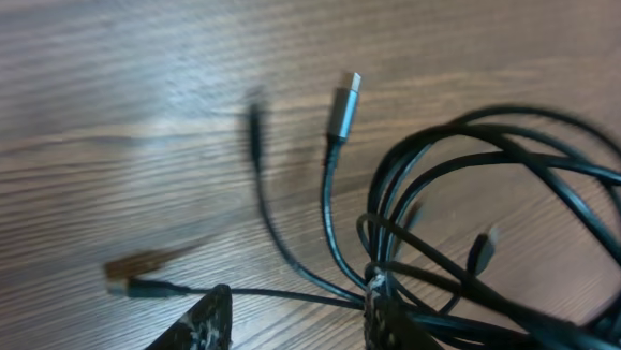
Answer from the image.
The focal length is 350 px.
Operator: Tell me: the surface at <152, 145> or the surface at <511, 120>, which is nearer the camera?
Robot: the surface at <152, 145>
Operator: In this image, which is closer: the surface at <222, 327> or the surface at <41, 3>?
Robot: the surface at <222, 327>
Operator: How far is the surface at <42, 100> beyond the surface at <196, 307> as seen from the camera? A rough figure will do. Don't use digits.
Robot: twelve centimetres
